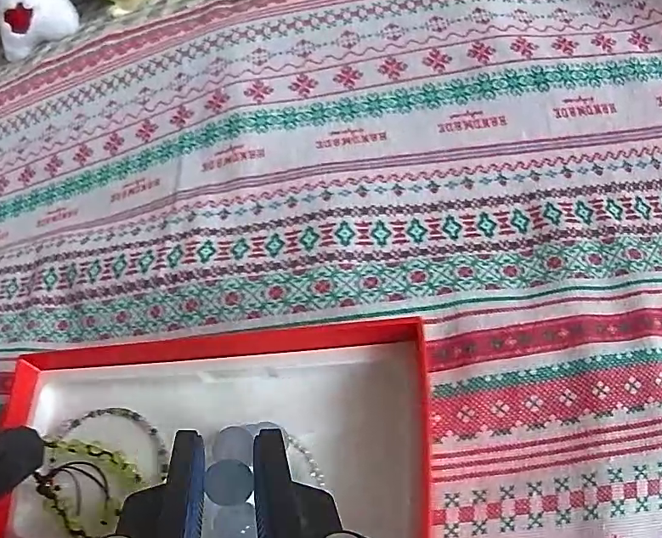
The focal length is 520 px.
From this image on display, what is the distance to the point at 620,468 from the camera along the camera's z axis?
16.9 centimetres

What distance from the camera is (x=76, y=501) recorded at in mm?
181

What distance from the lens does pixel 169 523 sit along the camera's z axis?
77 millimetres

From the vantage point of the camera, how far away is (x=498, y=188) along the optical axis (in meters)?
0.27

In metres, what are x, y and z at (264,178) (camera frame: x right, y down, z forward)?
(-0.037, -0.052, 0.293)

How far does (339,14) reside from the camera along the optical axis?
333 millimetres

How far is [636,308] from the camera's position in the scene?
203 millimetres

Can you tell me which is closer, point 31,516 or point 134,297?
point 31,516

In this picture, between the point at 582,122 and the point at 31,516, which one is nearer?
the point at 31,516

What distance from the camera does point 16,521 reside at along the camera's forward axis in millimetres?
175

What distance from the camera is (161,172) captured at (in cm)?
31.9

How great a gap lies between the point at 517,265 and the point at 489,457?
0.09 m

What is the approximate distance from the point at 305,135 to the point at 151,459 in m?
0.20

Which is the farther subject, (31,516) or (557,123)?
(557,123)

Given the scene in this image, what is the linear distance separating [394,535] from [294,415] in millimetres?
58

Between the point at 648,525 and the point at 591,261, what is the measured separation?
0.390ft

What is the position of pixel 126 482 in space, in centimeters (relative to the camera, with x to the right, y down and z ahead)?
(-7.8, 8.4, 18.2)
